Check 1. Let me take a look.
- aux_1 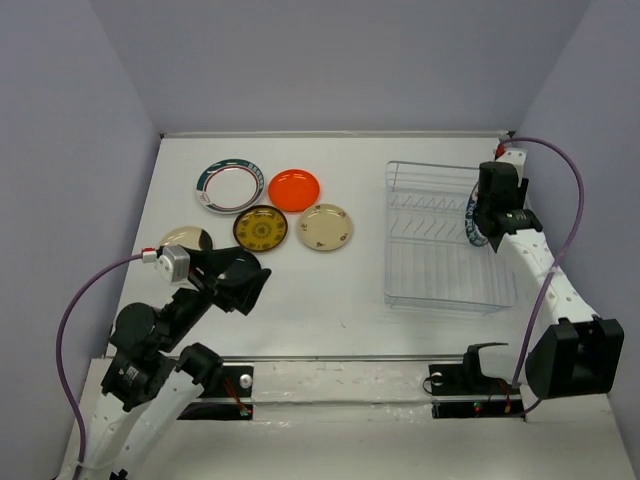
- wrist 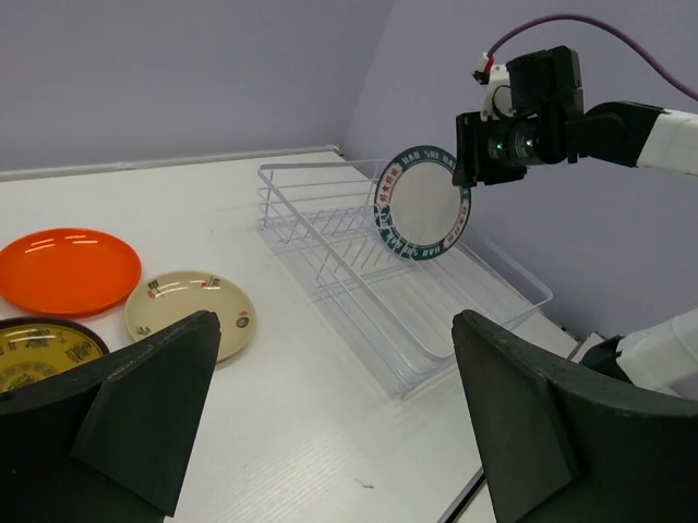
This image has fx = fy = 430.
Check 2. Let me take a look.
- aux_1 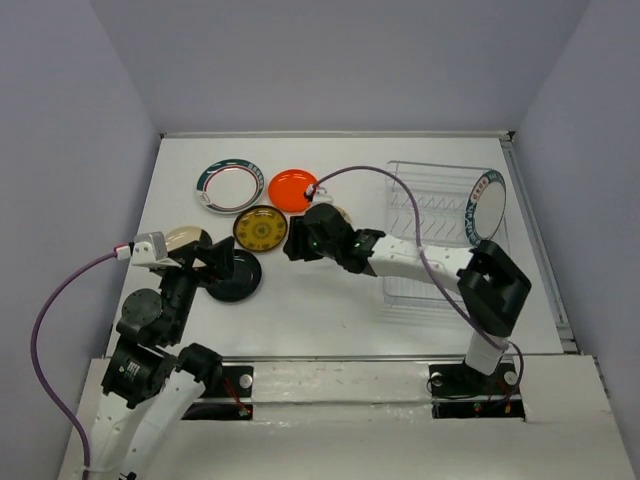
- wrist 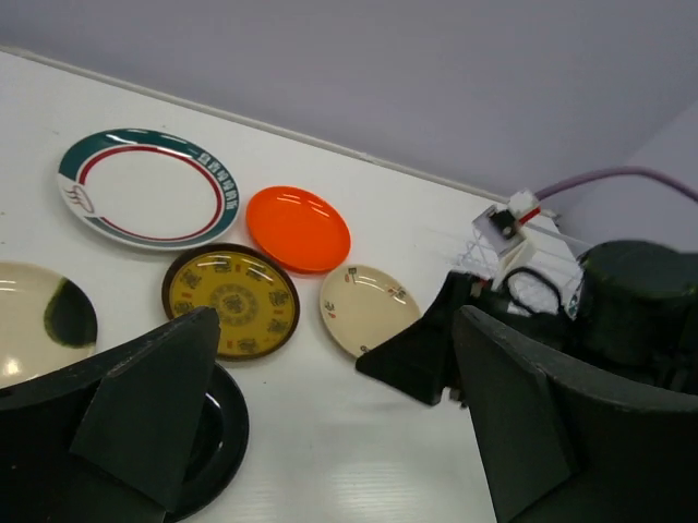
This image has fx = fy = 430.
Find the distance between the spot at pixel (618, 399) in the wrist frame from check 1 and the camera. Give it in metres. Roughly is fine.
Approximately 0.07 meters
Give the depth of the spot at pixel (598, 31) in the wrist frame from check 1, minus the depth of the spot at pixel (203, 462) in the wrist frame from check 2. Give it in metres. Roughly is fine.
0.32 meters
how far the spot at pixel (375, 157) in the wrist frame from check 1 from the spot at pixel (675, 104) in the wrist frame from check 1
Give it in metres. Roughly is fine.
Approximately 0.61 meters
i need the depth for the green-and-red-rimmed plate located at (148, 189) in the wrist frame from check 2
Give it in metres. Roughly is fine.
Approximately 0.51 meters
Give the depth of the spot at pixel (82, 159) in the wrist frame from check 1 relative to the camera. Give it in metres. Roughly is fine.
Approximately 0.69 meters
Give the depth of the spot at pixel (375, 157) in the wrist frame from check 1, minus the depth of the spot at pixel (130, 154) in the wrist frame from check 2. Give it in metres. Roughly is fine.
0.53 meters
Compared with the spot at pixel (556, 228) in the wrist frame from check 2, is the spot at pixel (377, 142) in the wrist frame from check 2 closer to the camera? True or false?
True
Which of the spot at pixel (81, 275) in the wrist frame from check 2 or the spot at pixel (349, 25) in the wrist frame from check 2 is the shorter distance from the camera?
The spot at pixel (81, 275) in the wrist frame from check 2
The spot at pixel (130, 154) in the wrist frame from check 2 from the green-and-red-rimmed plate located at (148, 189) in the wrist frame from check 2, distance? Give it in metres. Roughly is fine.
Approximately 0.06 meters
